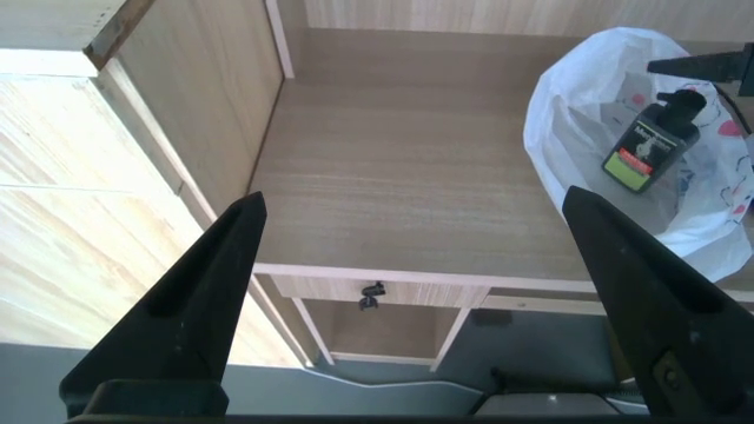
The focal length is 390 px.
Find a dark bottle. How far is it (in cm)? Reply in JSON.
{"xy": [661, 134], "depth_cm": 43.1}
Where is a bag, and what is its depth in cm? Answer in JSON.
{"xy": [597, 87], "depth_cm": 55.4}
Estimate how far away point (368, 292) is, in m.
0.472
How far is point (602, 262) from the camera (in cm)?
11.0
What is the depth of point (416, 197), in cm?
48.7
